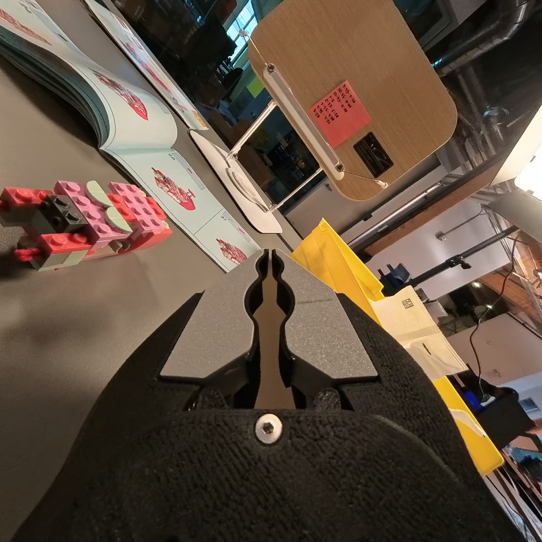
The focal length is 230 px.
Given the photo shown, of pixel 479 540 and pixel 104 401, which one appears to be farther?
pixel 104 401

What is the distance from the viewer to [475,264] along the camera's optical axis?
4.61m

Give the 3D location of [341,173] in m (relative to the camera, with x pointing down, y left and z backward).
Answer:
(-0.165, -0.119, -0.385)

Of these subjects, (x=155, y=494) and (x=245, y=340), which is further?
(x=245, y=340)

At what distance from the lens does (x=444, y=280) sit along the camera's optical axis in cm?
481.1

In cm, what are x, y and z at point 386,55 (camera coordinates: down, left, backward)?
(-35.5, -19.0, -37.4)

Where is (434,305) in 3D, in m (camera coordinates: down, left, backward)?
(0.278, -1.338, -1.860)

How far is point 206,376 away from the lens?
0.212 feet

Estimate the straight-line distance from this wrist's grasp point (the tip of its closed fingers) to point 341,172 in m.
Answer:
0.30

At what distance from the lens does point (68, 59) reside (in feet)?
0.55

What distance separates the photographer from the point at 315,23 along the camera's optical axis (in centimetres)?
36.8

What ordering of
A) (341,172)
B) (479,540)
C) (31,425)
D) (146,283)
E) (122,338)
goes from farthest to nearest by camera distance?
(341,172), (146,283), (122,338), (31,425), (479,540)

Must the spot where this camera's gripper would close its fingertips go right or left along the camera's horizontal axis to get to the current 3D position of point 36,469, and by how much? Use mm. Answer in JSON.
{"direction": "left", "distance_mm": 80}

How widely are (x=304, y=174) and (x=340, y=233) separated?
4.080 ft

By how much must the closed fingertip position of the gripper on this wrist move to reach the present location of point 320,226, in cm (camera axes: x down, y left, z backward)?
(-5.4, -7.6, -19.4)

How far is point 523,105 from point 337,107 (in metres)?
3.45

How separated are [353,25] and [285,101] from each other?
16.2 cm

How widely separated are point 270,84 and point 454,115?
31.6 centimetres

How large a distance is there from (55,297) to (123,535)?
0.11 m

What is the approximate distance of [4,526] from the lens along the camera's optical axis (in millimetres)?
68

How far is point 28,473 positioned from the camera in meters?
0.08

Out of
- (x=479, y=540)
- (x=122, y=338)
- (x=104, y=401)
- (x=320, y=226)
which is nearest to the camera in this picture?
(x=479, y=540)

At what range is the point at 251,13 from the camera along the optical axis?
12.699ft

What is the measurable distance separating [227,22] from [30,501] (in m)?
5.37

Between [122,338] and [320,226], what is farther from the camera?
[320,226]

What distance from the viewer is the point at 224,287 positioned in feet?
0.33

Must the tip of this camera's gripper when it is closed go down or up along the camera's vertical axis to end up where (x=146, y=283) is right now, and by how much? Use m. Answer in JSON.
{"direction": "down", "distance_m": 0.022}
